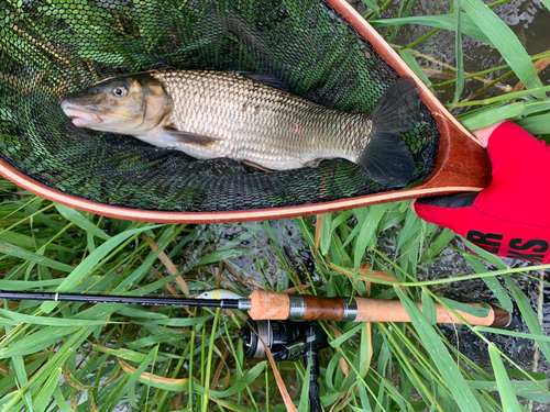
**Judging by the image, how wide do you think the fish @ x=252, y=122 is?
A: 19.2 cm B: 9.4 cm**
B: 9.4 cm

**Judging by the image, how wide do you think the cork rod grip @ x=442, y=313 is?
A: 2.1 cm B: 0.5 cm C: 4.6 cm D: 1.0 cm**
A: 2.1 cm

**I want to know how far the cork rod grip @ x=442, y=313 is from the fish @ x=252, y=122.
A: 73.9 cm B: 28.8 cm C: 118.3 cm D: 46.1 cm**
B: 28.8 cm

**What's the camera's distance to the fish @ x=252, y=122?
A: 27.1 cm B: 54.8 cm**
B: 54.8 cm

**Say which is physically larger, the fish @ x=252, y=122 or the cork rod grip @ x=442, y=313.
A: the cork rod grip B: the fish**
B: the fish

